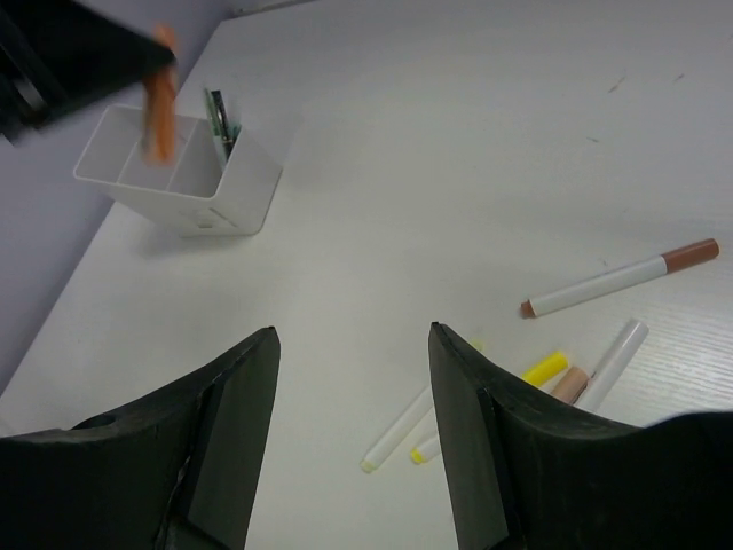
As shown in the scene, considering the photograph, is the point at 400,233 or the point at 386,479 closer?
the point at 386,479

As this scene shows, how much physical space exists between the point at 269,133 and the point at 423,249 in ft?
0.944

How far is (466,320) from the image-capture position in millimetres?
337

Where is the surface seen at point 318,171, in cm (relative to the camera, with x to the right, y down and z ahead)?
(-5.3, -11.4, 48.6)

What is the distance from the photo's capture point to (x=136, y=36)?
0.830 ft

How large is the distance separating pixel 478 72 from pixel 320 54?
238 mm

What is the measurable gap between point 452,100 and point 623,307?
0.256 m

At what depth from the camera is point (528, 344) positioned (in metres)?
0.309

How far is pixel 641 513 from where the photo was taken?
4.1 centimetres

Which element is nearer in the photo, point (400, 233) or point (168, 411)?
point (168, 411)

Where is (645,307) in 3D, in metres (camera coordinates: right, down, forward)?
(0.176, 0.019, 0.285)

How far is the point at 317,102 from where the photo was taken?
53.9 centimetres

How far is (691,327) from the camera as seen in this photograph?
10.56 inches

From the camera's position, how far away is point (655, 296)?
0.285 metres

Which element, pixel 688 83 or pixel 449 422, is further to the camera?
pixel 688 83

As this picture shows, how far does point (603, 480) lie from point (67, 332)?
0.681m

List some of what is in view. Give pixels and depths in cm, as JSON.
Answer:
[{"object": "white container", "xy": [230, 195], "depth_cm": 44.8}, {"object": "counter", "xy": [458, 138], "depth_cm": 41.5}, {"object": "pens", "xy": [619, 279], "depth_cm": 29.5}, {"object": "green pen", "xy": [219, 115], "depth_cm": 44.1}]

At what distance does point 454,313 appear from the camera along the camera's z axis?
1.127 feet
